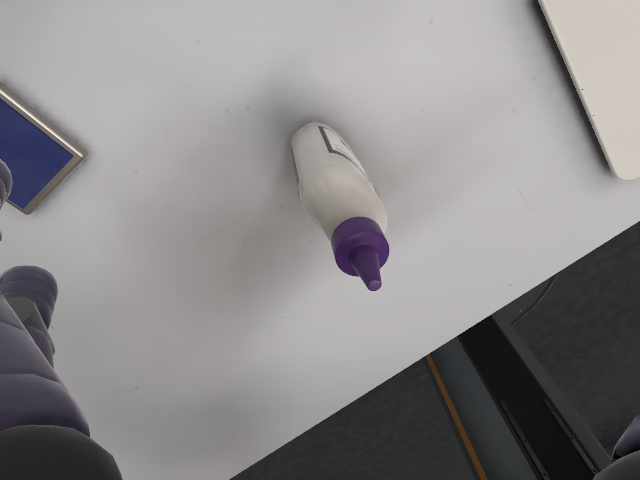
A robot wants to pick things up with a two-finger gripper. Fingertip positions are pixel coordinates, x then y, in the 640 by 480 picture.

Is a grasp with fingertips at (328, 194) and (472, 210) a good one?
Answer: No

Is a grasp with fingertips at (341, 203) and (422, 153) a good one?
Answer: No

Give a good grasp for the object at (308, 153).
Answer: [[288, 246], [428, 254]]

